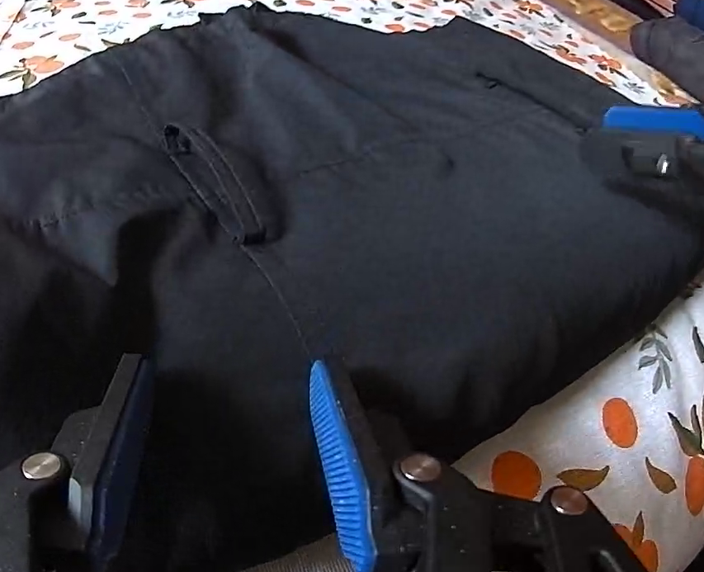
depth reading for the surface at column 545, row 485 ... 0.15 meters
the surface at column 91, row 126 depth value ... 0.20 meters
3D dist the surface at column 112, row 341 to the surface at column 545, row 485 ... 0.14 meters
